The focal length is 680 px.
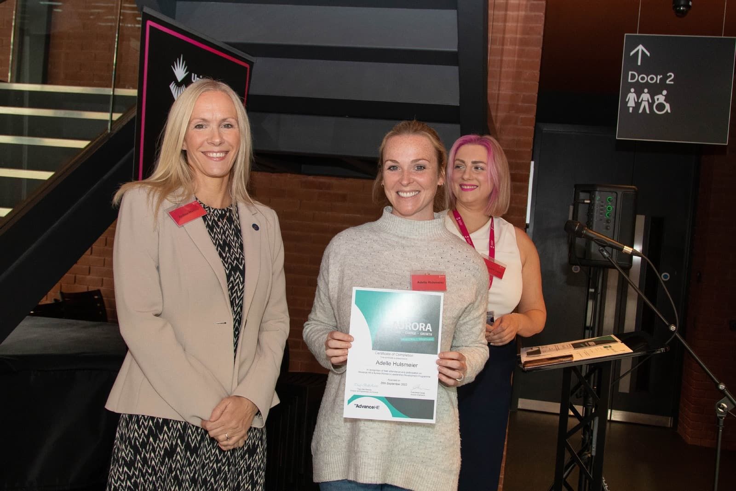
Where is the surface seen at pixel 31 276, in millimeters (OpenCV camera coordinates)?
(-1313, 119, 2639)

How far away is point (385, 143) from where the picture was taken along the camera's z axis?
6.26 ft

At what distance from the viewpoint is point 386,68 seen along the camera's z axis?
3.32m

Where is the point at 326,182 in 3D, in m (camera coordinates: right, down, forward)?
(-0.36, -0.55, 5.84)

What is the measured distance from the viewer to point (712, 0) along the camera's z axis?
182 inches

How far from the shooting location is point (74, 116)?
9.59ft

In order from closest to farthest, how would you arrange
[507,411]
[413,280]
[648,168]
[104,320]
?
[413,280] < [507,411] < [104,320] < [648,168]

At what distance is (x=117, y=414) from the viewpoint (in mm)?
3678

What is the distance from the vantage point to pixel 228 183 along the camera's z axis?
6.83ft

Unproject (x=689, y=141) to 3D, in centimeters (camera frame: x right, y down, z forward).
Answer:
(191, -62, 401)

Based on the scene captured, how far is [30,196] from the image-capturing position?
2627 millimetres

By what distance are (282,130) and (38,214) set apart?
1.49 metres

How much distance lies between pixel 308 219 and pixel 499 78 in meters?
2.17

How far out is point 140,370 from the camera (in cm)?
183

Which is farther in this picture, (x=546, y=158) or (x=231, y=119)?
(x=546, y=158)

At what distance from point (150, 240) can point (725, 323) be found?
578 centimetres

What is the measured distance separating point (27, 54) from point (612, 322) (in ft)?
19.7

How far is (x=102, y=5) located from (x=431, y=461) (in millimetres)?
2536

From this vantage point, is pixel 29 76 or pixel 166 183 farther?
pixel 29 76

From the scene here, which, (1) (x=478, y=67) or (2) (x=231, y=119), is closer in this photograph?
(2) (x=231, y=119)

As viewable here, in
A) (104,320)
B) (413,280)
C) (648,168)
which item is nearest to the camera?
(413,280)

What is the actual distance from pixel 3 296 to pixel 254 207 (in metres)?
1.14

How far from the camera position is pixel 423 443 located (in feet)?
5.65
